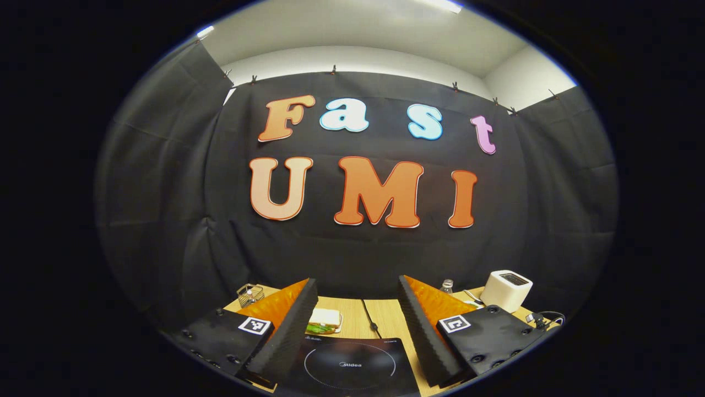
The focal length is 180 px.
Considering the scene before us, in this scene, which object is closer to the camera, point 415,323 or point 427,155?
point 415,323

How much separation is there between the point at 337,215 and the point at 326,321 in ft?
1.535

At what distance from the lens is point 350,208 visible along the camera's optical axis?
28.19 inches

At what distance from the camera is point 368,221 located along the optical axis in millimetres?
718

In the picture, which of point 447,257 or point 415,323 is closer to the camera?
point 415,323

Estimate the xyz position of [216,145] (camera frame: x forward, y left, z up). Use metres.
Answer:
(0.687, 0.722, 0.328)

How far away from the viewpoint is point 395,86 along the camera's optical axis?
79.1 centimetres

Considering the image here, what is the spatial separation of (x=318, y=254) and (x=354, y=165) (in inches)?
18.18

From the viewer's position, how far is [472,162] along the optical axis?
707 mm

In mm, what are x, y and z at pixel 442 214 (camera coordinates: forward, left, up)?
(706, -397, -73)

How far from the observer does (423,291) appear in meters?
0.102

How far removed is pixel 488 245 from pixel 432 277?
1.218 feet

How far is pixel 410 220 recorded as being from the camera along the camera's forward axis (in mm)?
713

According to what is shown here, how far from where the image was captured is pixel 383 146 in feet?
2.382

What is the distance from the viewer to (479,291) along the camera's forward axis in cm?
58.4

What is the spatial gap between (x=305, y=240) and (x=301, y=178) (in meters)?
0.305

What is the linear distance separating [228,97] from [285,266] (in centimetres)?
122.5

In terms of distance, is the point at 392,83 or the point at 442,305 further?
the point at 392,83

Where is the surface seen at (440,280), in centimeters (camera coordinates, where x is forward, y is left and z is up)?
(67.9, -41.7, -43.2)

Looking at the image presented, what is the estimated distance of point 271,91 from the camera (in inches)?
30.92

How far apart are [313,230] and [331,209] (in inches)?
5.21
